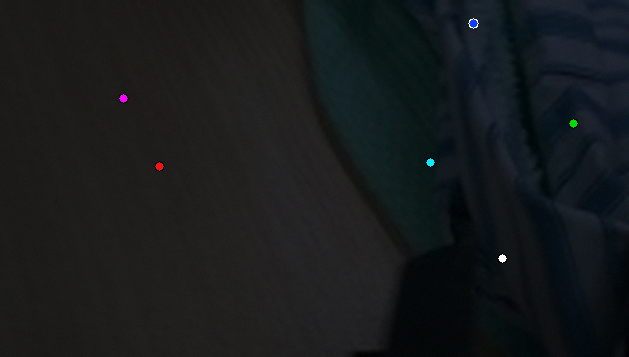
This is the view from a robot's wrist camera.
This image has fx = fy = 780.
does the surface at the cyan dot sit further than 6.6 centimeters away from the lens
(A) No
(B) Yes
B
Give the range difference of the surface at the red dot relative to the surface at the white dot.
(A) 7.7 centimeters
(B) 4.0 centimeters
B
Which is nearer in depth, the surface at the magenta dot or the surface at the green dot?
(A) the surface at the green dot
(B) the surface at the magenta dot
A
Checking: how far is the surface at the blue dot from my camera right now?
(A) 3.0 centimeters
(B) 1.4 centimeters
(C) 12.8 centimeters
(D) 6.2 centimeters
C
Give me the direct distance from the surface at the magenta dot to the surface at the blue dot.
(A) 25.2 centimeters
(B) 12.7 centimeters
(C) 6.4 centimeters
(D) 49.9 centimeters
C
